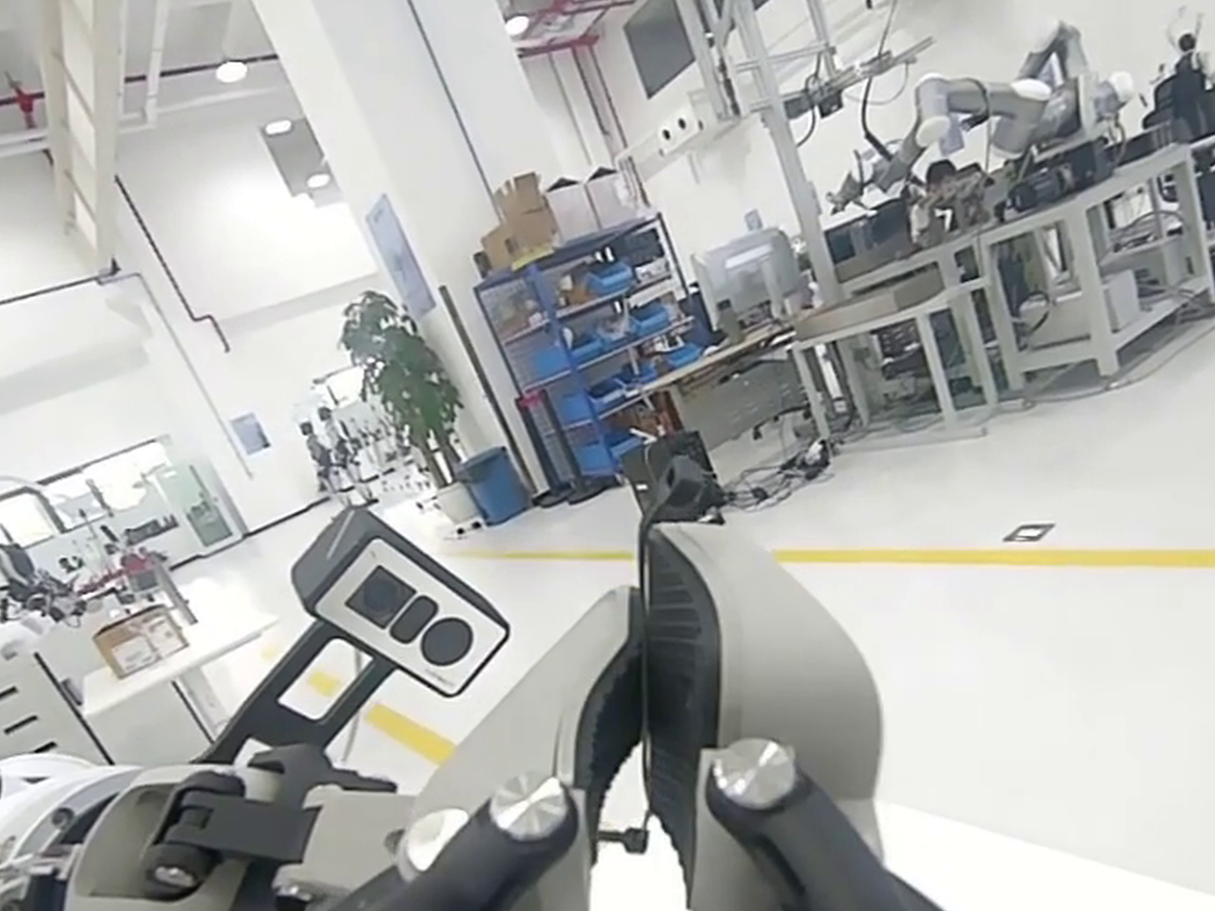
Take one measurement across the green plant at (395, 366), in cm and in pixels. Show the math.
True size ≈ 129.0 cm
Edge pixels: (351, 302), (460, 460)
Size in the image = √((460 - 351)² + (460 - 302)²) = 192 px
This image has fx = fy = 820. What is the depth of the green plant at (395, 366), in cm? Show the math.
Depth = focal length · true size / size in the image = 820 · 129.0 / 192 = 550.9 cm
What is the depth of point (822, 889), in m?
0.078
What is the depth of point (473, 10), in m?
5.090
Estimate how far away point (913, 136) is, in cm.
329.1
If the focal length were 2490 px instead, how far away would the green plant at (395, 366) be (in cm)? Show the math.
Depth = focal length · true size / size in the image = 2490 · 129.0 / 192 = 1673.0 cm
